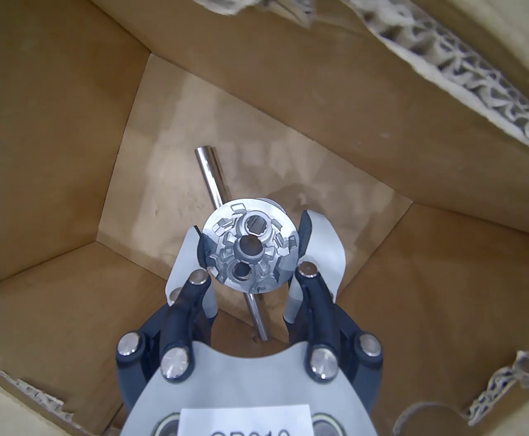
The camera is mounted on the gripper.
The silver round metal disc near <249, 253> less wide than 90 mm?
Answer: Yes.
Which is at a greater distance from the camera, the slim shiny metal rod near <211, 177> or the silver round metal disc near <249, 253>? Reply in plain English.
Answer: When the slim shiny metal rod near <211, 177> and the silver round metal disc near <249, 253> are compared by camera distance, the farther is the slim shiny metal rod.
